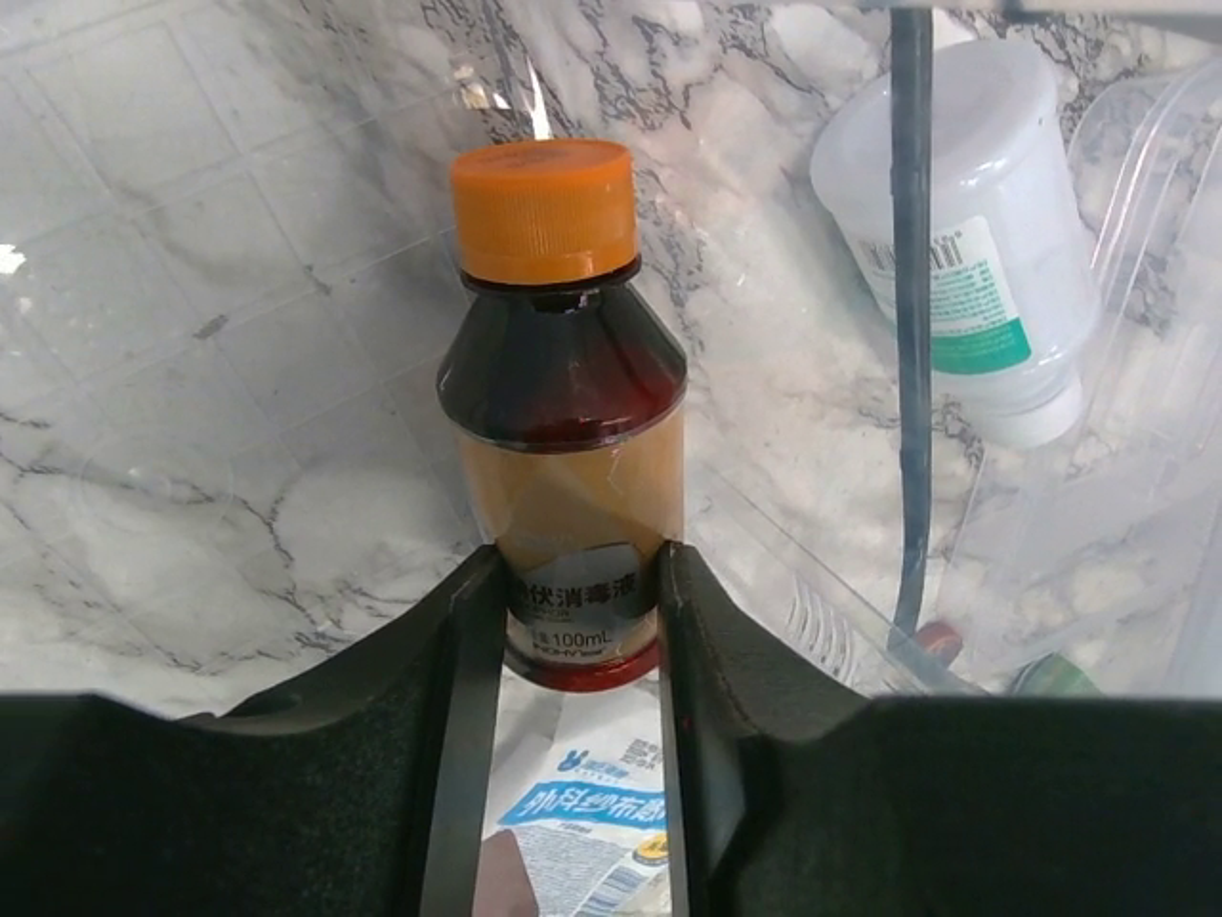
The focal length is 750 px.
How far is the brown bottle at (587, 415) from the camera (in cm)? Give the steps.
Actual span ≈ 3.8 cm
Edge pixels: (447, 415), (680, 415)
Span in the image = 680 − 447 = 233 px
Depth = focal length × actual span ÷ span in the image = 750 × 3.8 ÷ 233 = 12.2 cm
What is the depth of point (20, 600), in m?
0.137
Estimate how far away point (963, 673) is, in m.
0.326
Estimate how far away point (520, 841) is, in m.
0.215
